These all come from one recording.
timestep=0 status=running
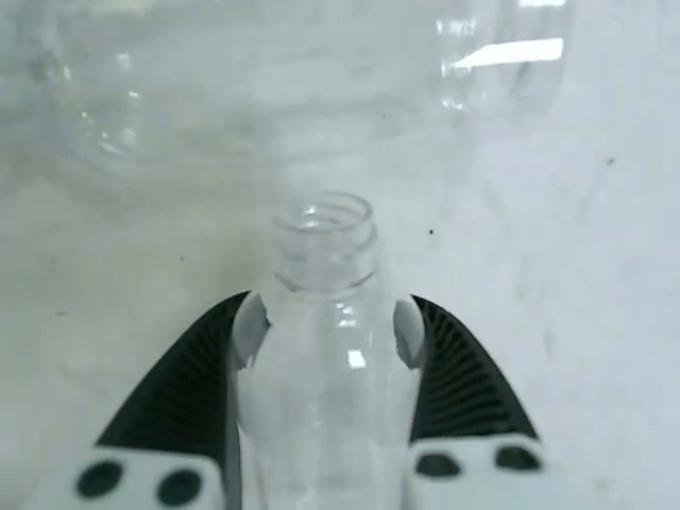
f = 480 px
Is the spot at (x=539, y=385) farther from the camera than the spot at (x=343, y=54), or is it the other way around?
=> The spot at (x=539, y=385).
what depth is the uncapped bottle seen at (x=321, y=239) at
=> 131 millimetres.
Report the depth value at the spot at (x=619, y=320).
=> 144 millimetres.
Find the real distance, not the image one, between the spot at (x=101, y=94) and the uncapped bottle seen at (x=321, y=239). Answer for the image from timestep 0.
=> 67 millimetres.
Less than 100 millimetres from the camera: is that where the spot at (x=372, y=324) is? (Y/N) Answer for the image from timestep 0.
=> N.
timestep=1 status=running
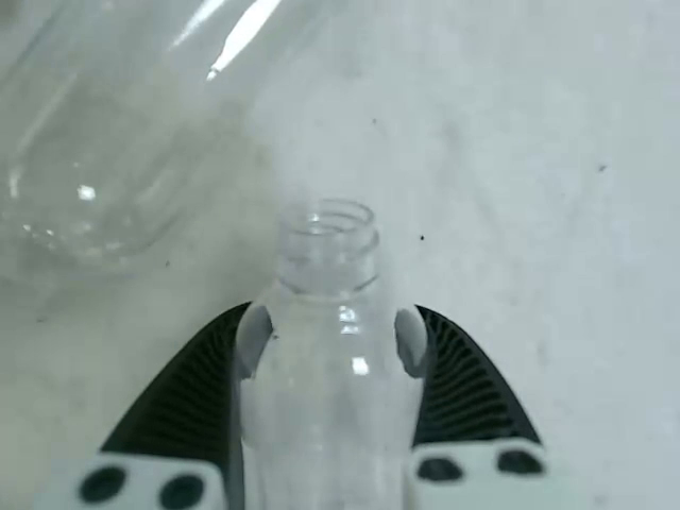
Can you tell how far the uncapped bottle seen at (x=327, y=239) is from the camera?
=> 127 millimetres.
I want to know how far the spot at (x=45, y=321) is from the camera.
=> 131 millimetres.
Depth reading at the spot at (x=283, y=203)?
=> 127 millimetres.
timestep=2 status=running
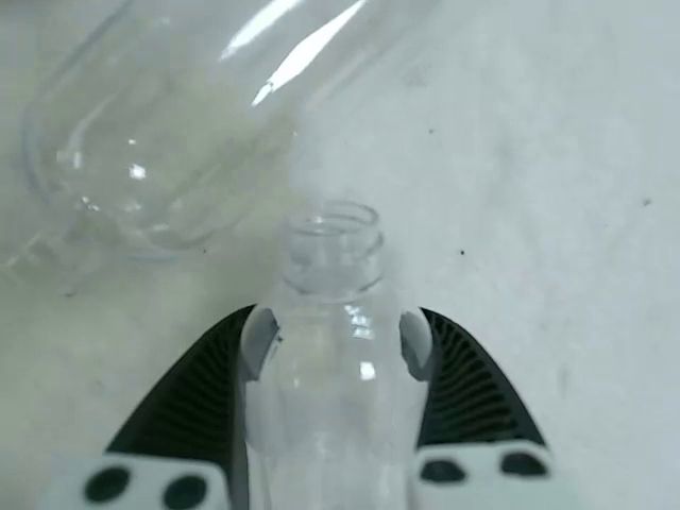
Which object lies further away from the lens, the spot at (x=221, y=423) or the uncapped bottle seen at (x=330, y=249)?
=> The uncapped bottle seen at (x=330, y=249).
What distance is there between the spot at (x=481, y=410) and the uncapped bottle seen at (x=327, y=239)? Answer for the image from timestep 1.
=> 57 millimetres.
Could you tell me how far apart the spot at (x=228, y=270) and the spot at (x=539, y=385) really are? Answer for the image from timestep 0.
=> 100 millimetres.
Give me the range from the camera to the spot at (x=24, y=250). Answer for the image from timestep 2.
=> 123 millimetres.
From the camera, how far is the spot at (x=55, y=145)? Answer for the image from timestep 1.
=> 120 millimetres.
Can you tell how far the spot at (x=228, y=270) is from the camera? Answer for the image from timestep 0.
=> 135 millimetres.
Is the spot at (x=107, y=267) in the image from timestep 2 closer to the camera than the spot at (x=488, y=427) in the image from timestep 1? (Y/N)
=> N.
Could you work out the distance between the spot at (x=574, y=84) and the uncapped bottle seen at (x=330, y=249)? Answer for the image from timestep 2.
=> 76 millimetres.
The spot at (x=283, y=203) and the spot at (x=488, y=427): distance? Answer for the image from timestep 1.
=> 74 millimetres.
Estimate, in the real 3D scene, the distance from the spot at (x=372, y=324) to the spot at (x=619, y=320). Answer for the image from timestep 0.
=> 75 millimetres.
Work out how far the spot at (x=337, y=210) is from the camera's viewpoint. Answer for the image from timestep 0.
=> 131 millimetres.
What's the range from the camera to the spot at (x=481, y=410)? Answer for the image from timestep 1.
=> 92 millimetres.
